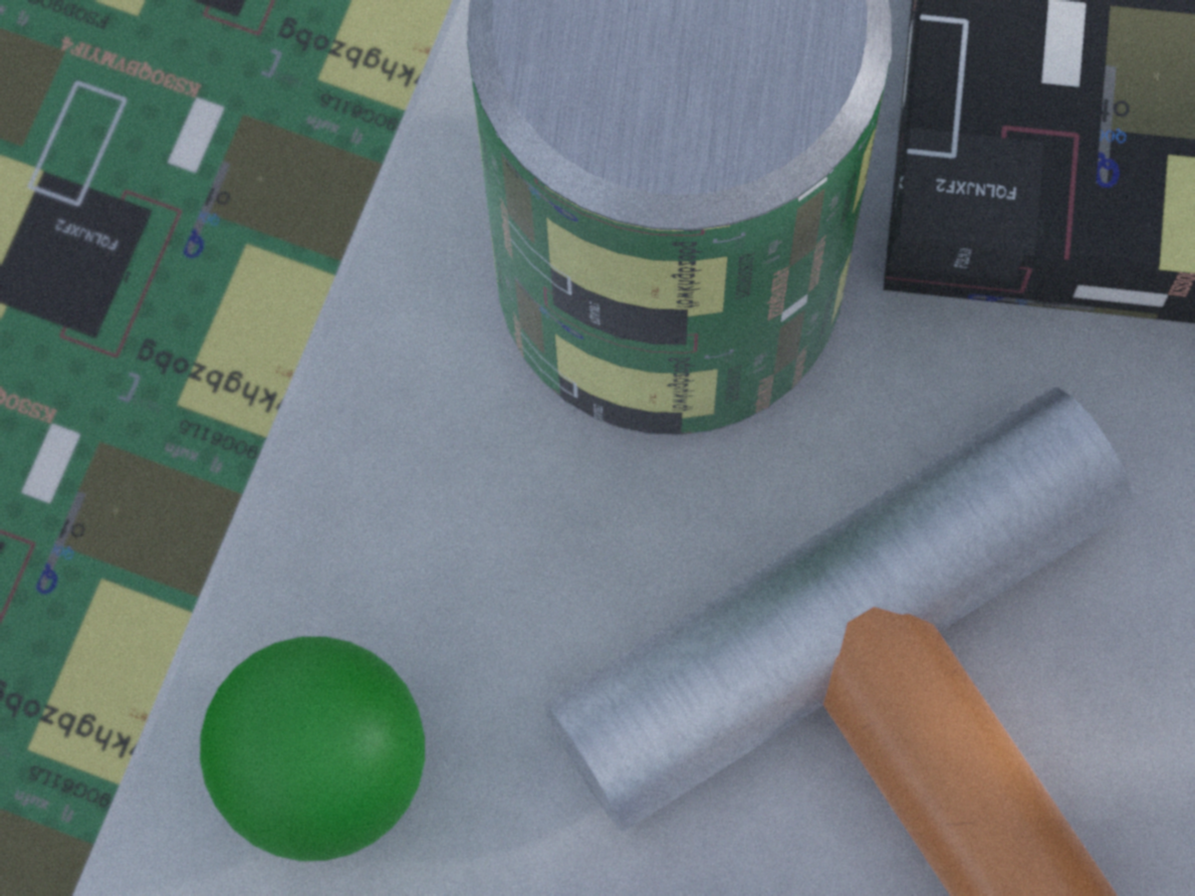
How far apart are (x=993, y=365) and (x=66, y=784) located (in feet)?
3.161

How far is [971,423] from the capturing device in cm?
60.2

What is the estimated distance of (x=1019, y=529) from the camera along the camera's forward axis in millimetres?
571

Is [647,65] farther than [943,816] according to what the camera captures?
No

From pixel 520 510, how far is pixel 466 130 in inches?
3.02

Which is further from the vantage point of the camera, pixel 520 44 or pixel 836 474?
pixel 836 474

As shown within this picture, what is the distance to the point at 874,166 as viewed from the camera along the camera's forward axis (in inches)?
24.27

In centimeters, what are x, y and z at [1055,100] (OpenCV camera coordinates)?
(8.4, -6.4, 58.8)

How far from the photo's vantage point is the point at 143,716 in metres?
1.505

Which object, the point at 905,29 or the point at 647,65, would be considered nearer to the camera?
the point at 647,65

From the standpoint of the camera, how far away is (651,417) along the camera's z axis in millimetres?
587

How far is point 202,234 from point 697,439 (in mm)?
997

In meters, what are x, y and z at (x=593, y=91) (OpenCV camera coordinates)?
(-0.001, -0.055, 0.490)

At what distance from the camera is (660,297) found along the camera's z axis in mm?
520

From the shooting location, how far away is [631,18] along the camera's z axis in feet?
1.619

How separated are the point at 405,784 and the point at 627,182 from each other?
0.420ft

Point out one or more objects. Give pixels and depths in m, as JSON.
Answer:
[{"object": "can", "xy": [674, 192], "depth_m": 0.486}]

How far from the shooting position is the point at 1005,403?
0.603 meters
